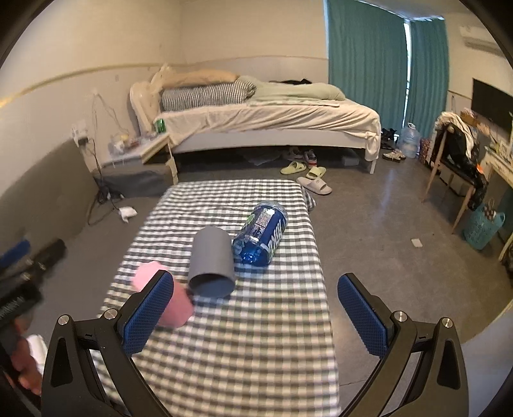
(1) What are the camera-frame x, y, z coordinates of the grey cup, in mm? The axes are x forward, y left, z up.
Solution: 273, 63, -66
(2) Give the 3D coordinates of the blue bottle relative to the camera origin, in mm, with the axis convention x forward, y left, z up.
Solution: 321, -12, -29
